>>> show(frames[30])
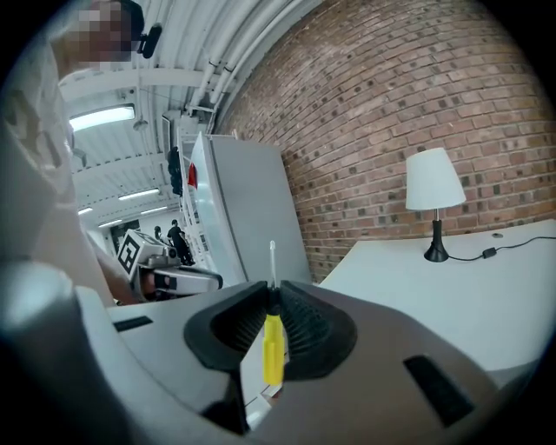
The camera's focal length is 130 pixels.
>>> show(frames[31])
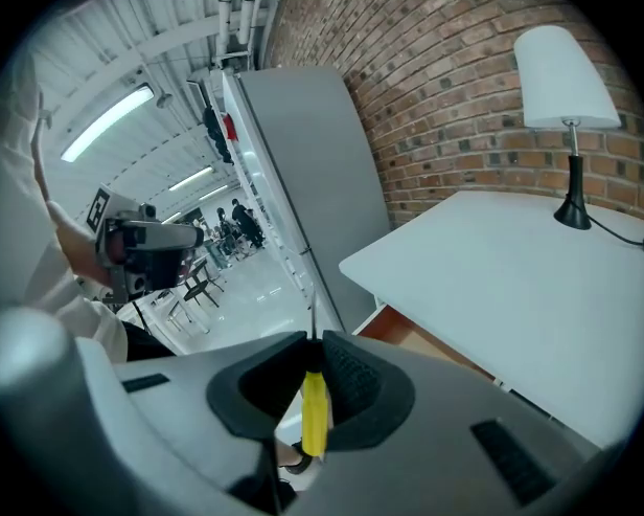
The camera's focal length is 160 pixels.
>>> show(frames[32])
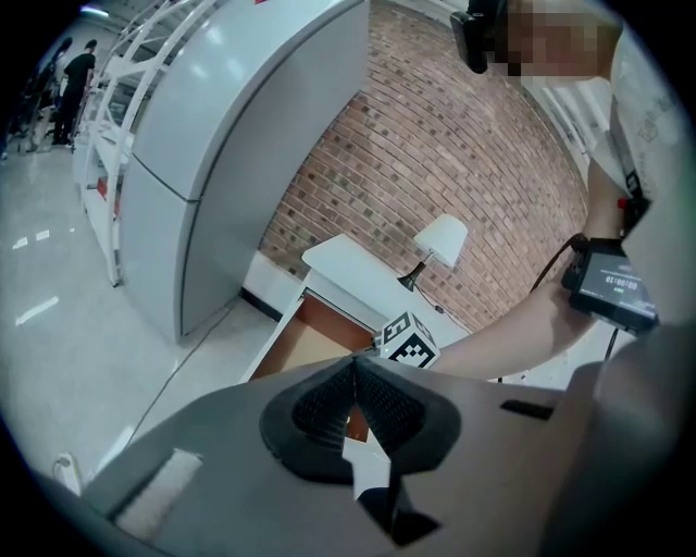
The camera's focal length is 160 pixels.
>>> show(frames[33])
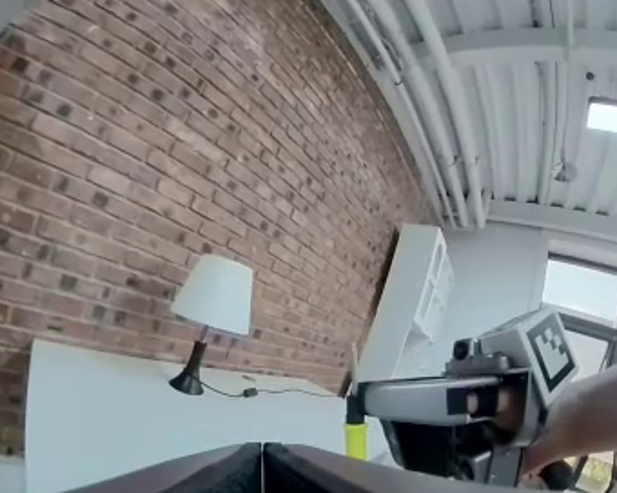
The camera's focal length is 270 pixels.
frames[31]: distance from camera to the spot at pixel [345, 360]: 79 mm.
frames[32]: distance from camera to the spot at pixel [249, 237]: 740 mm.
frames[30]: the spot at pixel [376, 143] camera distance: 506 mm.
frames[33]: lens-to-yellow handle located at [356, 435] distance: 172 mm.
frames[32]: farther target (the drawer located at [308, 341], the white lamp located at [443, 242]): The white lamp.
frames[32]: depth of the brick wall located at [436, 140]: 685 mm.
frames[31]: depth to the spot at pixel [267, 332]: 1322 mm.
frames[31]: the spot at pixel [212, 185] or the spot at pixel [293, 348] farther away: The spot at pixel [212, 185].
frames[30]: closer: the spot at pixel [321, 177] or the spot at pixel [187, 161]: The spot at pixel [321, 177].
